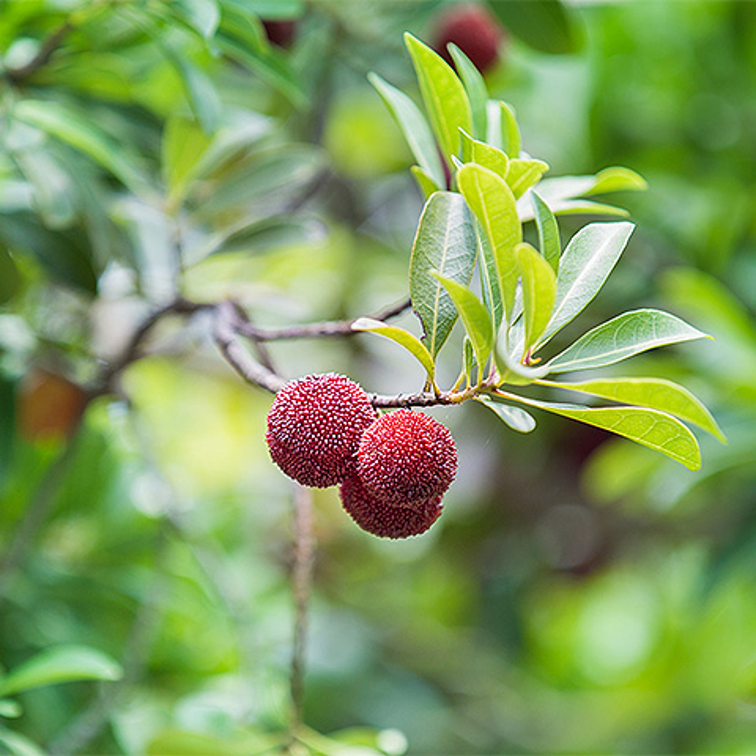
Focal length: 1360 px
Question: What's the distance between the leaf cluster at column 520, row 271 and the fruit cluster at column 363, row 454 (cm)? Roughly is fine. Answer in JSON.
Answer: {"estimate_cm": 5}

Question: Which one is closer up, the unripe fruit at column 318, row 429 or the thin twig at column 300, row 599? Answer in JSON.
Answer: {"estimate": "unripe fruit"}

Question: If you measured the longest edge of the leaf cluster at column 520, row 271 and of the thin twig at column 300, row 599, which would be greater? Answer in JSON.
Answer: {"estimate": "leaf cluster"}

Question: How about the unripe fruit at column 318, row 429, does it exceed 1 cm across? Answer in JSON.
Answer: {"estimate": true}

